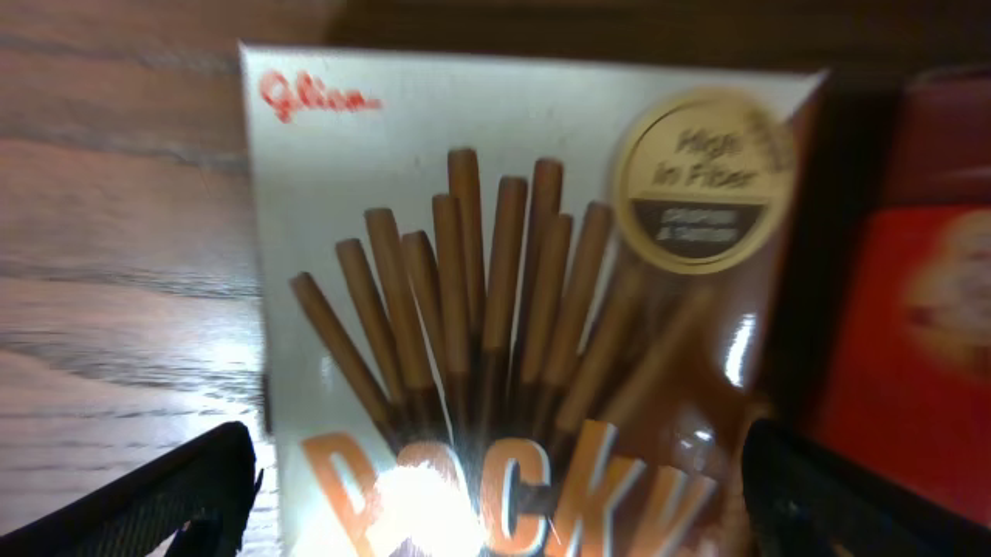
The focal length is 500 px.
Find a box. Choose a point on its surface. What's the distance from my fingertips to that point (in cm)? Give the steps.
Where the fingertips would meet: pixel (489, 460), depth: about 9.5 cm
Box: pixel (524, 209), depth: about 7.0 cm
Ahead = object depth - fingertip depth = 7.0 - 9.5 = -2.5 cm
Right of the fingertips: about 0.5 cm
Down from the fingertips: about -4.4 cm
Straight-line distance = sqrt(ahead^2 + right^2 + down^2) = sqrt((-2.5)^2 + 0.5^2 + (-4.4)^2) = 5.1 cm
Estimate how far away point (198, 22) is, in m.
0.083
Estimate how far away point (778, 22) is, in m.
0.088
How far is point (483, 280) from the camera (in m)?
0.072
